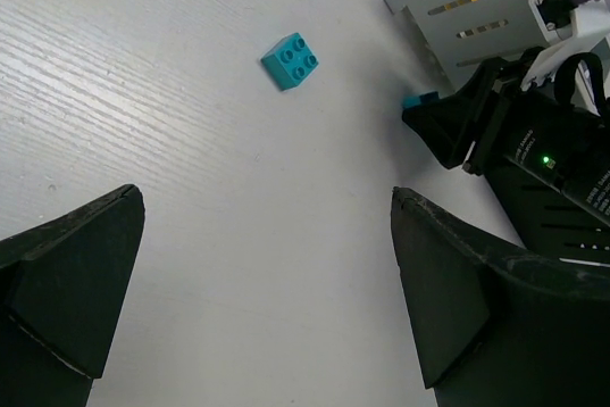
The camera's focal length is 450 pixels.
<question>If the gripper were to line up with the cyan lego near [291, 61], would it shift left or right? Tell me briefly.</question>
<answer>Right for the cyan lego near [291, 61].</answer>
